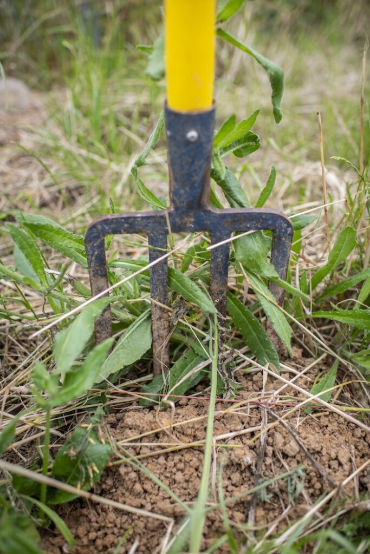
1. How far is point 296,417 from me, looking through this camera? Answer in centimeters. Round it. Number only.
60
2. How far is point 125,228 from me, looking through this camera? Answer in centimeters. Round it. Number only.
57
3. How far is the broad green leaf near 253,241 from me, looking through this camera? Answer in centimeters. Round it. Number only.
59
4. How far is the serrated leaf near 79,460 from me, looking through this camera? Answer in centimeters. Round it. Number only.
54
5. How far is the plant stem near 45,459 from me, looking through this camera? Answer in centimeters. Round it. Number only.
52
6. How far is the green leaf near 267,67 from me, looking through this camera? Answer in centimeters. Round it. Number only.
56
